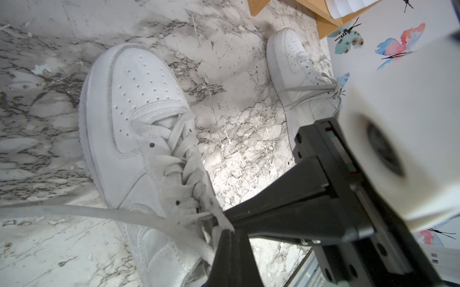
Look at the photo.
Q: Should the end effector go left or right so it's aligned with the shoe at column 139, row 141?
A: Pretty sure it's left.
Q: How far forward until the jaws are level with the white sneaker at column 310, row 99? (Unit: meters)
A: That'd be 0.264 m.
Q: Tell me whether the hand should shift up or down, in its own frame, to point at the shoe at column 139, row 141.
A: Shift up.
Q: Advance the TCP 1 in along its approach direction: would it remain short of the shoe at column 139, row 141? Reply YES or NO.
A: YES.
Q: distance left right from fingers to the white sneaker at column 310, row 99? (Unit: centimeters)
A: Maybe 15.7 cm to the right.
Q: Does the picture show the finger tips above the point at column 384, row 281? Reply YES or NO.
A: YES.
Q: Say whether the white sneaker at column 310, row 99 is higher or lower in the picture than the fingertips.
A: The white sneaker at column 310, row 99 is higher in the picture.
